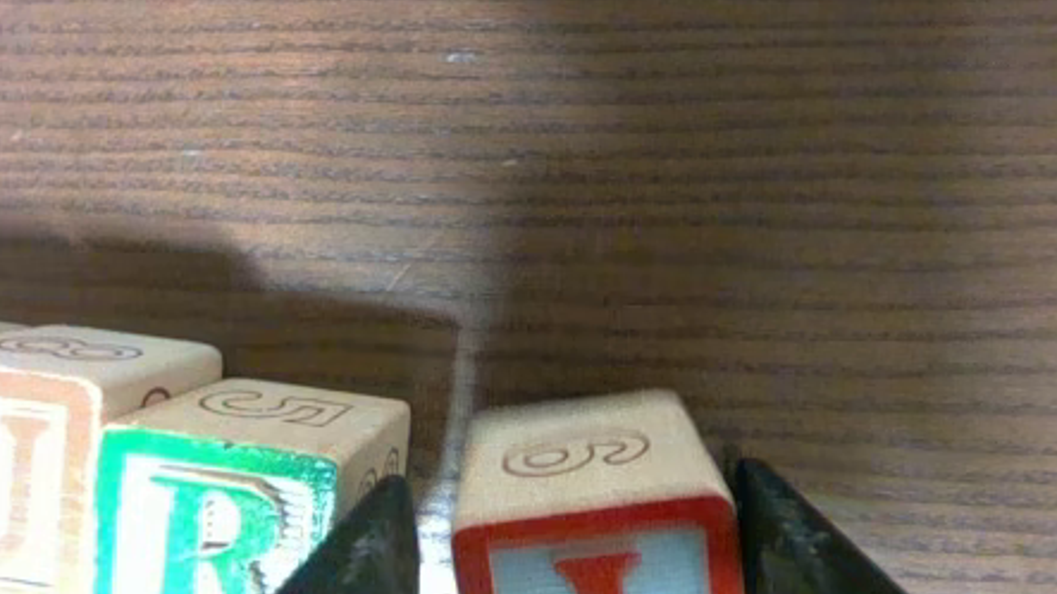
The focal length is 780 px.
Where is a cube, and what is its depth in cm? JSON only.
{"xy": [595, 511], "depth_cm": 8.3}
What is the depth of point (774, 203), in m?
0.11
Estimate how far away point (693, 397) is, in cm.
11.5
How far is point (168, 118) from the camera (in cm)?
12.0
